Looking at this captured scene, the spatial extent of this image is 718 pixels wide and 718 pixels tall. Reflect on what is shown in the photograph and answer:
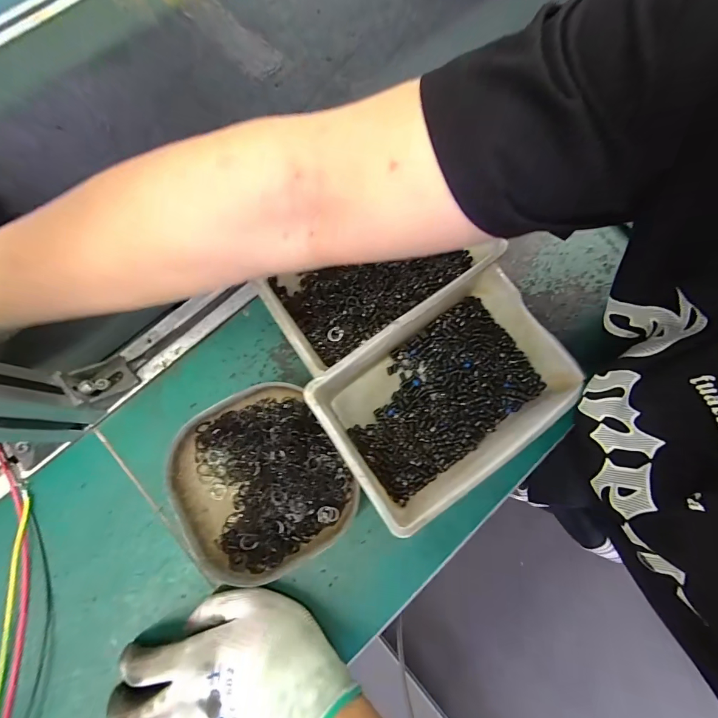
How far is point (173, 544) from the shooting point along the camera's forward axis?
32.0cm

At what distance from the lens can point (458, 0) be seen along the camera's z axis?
0.44 m

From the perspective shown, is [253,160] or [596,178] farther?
[253,160]

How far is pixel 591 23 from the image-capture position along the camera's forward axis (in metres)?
0.15

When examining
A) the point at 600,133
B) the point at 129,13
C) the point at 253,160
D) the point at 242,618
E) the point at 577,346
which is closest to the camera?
the point at 600,133

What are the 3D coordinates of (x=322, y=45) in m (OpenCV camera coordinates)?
(-0.044, -0.383, 0.448)

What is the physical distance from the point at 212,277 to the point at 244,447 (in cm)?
16.1

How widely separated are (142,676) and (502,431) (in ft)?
1.09

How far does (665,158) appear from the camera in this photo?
15.1cm

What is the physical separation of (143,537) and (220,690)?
135mm

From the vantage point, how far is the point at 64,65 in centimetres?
44.7

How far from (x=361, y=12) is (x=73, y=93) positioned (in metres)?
0.35

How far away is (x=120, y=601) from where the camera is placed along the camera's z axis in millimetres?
309

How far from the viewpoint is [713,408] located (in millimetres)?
199

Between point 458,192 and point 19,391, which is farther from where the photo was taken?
point 19,391

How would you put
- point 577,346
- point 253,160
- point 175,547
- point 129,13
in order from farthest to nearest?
point 129,13 → point 577,346 → point 175,547 → point 253,160

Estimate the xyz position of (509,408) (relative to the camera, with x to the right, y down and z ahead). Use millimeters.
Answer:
(140, 46, 340)

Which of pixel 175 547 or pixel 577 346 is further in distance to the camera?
pixel 577 346

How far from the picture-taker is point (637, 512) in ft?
0.78

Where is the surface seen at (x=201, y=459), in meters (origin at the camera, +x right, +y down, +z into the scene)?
(-0.140, 0.090, 0.328)

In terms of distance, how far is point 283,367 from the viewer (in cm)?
35.3

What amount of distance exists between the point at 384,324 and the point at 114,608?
1.094ft

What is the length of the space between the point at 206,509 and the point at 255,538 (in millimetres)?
51
